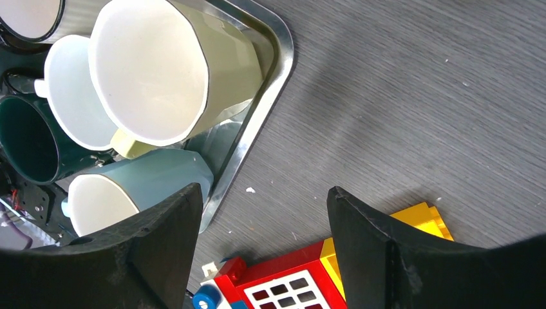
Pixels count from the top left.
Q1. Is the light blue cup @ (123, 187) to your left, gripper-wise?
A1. Yes

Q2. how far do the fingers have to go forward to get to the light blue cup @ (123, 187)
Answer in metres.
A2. 0.028

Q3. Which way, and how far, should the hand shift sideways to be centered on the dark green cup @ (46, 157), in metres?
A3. 0.238 to the left

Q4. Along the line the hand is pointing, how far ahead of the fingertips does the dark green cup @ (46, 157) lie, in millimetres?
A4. 111

